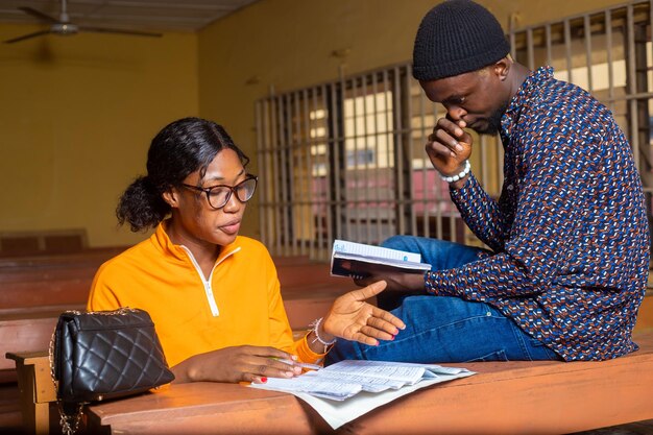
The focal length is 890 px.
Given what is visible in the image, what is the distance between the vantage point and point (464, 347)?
7.13 ft

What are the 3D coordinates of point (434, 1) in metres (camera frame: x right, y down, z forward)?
(0.77, -1.53, 6.30)

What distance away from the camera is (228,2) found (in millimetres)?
8820

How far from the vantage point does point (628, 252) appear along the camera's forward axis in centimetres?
209

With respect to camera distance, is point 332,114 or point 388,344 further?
point 332,114

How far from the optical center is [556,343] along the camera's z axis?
2129 mm

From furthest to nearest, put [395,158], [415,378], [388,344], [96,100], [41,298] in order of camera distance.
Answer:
[96,100] → [395,158] → [41,298] → [388,344] → [415,378]

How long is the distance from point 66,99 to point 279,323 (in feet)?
26.2

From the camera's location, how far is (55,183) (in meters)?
9.81

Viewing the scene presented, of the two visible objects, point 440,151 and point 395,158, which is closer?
point 440,151

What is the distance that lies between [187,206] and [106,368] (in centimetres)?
68

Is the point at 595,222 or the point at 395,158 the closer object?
the point at 595,222

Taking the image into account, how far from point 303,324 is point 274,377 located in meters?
1.60

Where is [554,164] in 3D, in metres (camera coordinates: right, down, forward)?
(0.51, -0.12, 1.99)

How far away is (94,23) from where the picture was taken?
31.2 ft

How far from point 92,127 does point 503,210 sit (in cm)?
825

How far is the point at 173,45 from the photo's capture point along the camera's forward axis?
10.3 m

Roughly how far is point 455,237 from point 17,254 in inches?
141

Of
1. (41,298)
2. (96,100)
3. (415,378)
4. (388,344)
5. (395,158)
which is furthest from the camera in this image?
(96,100)

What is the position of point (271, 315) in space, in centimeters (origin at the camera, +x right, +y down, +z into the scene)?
(-16, 28, 253)

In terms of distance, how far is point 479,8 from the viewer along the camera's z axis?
2197 millimetres

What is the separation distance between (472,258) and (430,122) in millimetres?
3940

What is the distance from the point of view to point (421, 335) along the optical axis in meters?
2.18
